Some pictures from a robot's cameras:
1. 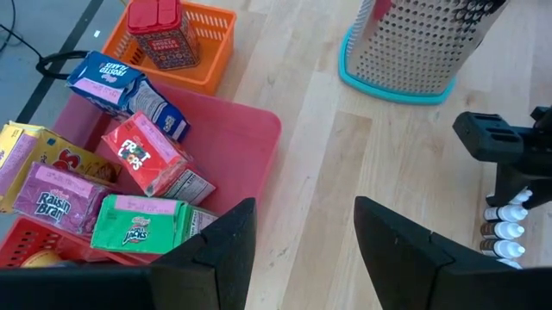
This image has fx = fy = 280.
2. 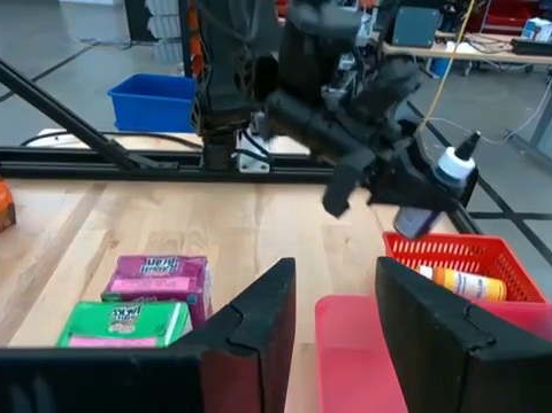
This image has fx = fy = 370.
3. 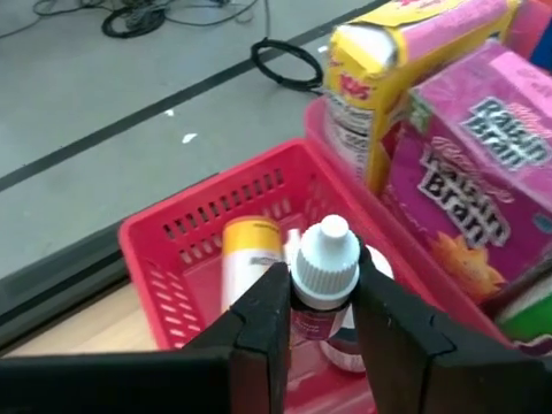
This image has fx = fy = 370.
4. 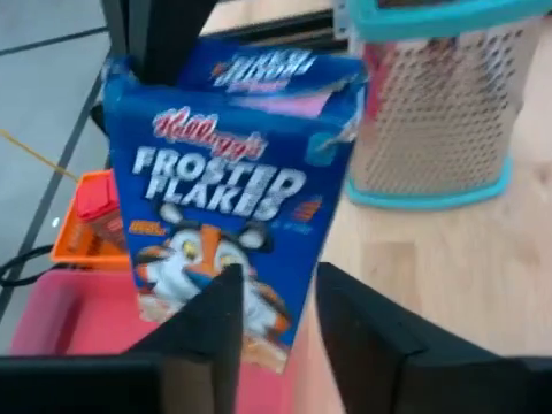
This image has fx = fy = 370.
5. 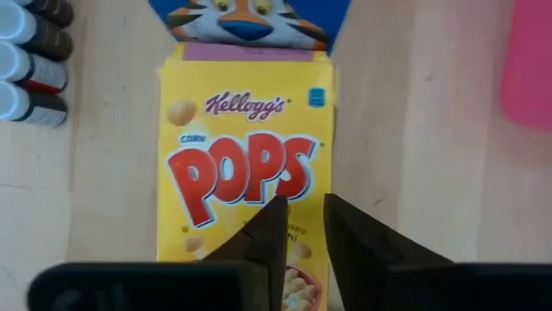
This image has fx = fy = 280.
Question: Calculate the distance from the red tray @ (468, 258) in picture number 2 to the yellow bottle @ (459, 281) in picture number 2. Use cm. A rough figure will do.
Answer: 6 cm

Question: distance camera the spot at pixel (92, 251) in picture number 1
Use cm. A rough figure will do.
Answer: 33 cm

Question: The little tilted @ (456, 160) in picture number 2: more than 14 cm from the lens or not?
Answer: yes

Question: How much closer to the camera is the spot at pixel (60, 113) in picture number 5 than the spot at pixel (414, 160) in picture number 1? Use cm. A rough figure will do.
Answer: 19 cm

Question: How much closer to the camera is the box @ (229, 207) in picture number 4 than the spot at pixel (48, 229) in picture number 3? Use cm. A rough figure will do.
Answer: 113 cm

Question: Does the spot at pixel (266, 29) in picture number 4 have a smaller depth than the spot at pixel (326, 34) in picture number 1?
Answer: no

